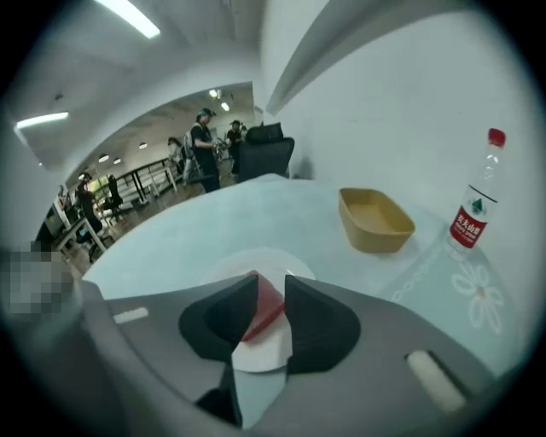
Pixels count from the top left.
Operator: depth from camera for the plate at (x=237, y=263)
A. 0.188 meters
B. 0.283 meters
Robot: A. 0.188 meters
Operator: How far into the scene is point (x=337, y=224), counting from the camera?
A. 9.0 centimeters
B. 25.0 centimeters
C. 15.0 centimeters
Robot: B. 25.0 centimeters
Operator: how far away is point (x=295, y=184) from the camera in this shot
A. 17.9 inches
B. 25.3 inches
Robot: A. 17.9 inches
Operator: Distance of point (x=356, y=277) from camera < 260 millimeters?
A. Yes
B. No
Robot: A. Yes
